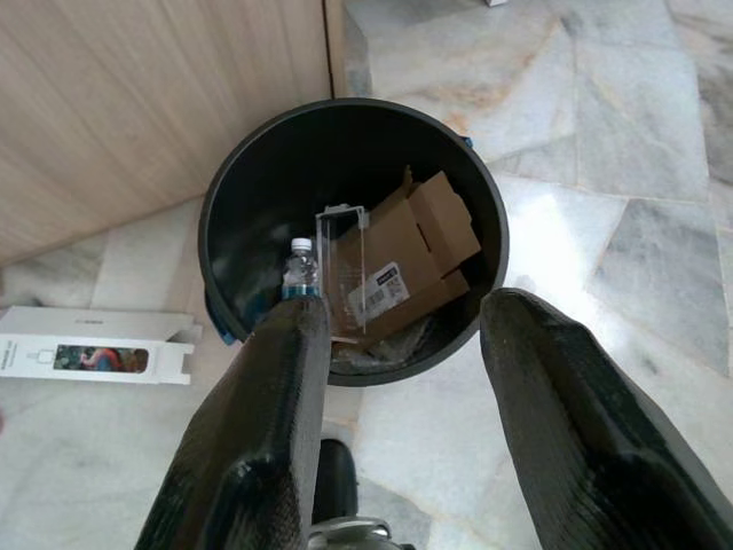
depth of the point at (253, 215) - 21.5 inches.
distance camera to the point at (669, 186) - 30.2 inches.
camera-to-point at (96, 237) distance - 27.8 inches.
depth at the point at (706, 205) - 29.9 inches.
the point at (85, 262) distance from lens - 27.4 inches.
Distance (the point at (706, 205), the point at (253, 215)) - 28.5 inches.
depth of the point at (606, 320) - 27.3 inches.
